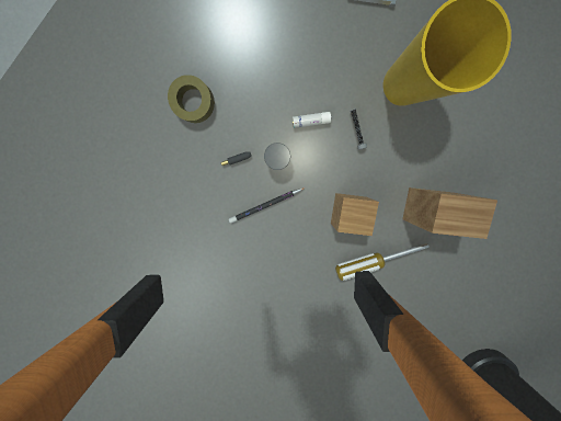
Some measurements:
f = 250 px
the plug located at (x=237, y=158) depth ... 13.2 inches.
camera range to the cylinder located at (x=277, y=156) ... 12.2 inches.
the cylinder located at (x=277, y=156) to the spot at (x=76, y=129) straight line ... 11.1 inches.
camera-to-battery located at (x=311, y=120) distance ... 12.7 inches.
